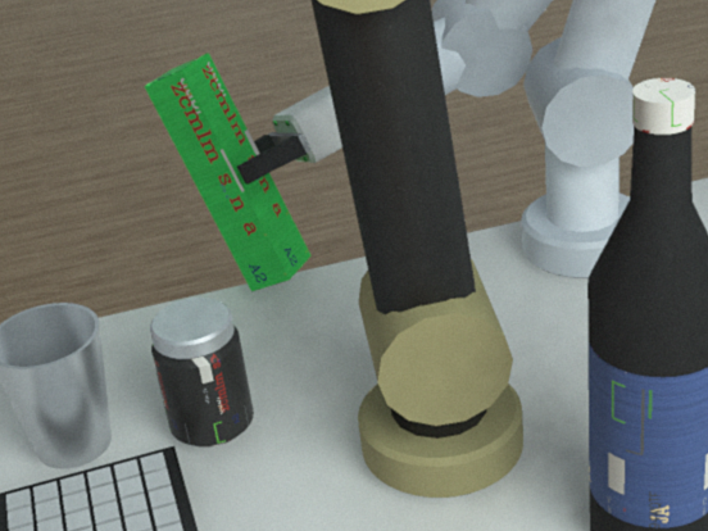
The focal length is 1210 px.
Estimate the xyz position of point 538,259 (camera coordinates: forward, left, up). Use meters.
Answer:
(1.029, -0.156, 0.005)

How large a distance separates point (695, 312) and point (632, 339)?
0.116 feet

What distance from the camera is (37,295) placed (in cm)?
257.4

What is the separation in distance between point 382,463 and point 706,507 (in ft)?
0.69

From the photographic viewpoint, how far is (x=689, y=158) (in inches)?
24.39

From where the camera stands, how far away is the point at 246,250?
100.2cm

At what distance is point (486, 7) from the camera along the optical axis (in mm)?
1013

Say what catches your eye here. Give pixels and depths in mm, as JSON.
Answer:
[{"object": "cup", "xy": [57, 389], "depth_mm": 830}, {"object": "jar", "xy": [202, 372], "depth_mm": 839}, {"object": "box", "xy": [218, 176], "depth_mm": 980}, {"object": "bottle", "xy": [657, 350], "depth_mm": 648}]

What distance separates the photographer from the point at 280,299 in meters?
1.04

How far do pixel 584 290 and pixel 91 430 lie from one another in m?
0.41

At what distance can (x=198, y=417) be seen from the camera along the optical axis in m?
0.86

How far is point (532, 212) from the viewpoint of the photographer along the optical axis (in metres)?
1.05

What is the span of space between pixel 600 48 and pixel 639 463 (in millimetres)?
367

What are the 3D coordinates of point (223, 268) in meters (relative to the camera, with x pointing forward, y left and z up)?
(2.586, 0.279, -0.007)

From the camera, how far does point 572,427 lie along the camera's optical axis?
2.817ft
